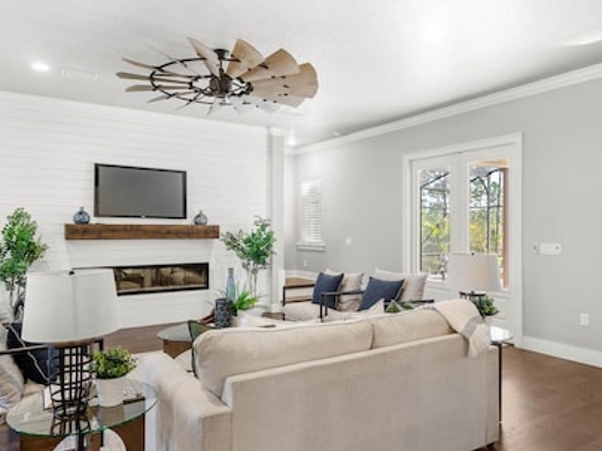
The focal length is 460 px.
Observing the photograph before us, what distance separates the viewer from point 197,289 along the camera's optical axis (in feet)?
21.5

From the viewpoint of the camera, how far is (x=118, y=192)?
233 inches

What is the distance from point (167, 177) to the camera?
20.6 feet

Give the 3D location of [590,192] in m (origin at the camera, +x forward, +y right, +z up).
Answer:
(4.64, 2.82, 0.32)

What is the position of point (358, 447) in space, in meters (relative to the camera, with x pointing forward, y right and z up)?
(2.23, 0.27, -1.07)

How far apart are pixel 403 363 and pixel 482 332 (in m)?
0.66

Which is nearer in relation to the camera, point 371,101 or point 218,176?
point 371,101

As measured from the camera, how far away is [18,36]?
12.0 feet

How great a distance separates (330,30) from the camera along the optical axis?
3674 mm

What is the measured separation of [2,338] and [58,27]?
236 cm

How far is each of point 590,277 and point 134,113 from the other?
5.60 meters

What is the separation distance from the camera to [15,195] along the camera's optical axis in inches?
208

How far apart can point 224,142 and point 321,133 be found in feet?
5.31

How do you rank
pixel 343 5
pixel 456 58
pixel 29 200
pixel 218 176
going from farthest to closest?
pixel 218 176, pixel 29 200, pixel 456 58, pixel 343 5

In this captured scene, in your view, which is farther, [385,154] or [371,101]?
[385,154]

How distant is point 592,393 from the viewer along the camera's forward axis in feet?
12.6

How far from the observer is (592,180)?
463 centimetres

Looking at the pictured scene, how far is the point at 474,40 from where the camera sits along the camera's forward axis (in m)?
3.92

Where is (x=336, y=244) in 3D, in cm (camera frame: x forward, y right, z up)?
(784, 58, -33)

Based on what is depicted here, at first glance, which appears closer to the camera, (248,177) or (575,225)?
(575,225)

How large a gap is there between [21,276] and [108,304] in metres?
3.74

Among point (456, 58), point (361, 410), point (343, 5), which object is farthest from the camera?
point (456, 58)

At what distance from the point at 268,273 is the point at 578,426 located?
4624 millimetres
